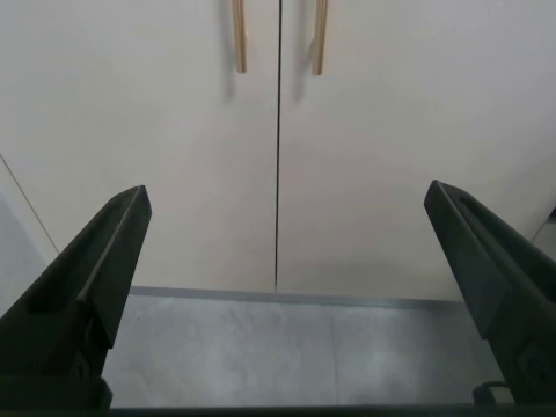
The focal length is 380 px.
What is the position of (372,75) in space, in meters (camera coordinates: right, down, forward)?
(0.100, -0.142, 0.409)

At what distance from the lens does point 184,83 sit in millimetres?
413

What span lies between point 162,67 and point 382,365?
2.093ft

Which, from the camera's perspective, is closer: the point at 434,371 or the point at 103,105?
the point at 103,105

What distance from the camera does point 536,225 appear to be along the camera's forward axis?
1.870 feet

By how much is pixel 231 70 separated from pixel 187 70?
0.05 meters

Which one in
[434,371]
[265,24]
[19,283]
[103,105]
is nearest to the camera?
[265,24]

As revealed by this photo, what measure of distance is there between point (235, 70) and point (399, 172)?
0.24m

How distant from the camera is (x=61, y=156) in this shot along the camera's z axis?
1.582 feet

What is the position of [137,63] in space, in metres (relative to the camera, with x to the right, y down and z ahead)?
(-0.150, -0.155, 0.397)

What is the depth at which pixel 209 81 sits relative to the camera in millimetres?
411

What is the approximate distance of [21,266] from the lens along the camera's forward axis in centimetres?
58.5

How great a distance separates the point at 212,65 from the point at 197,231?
0.26 metres

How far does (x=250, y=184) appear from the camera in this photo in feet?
1.68

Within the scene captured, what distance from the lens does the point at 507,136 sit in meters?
0.46

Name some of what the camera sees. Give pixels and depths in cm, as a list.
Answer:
- cupboard doors (277, 139): 46.3 cm

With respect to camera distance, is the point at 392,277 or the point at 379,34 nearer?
the point at 379,34

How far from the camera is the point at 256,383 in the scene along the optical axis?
68.8 centimetres
